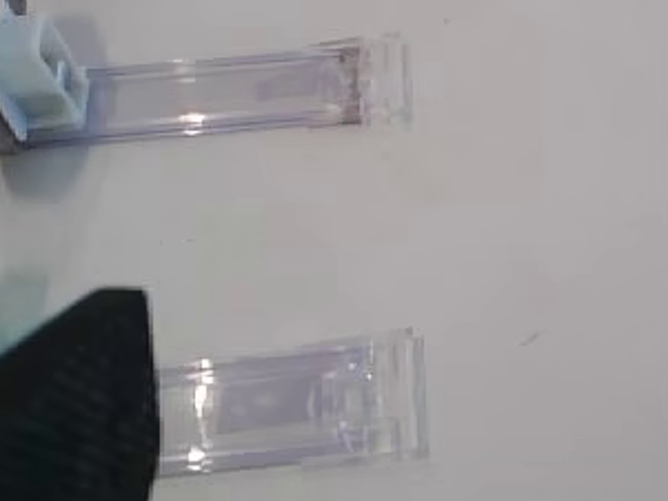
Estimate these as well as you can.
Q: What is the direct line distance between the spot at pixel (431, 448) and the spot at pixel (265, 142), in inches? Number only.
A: 4.6
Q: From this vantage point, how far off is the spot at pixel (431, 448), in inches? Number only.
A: 11.9
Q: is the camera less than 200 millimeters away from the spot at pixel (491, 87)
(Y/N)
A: N
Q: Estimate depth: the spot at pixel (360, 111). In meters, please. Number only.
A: 0.365
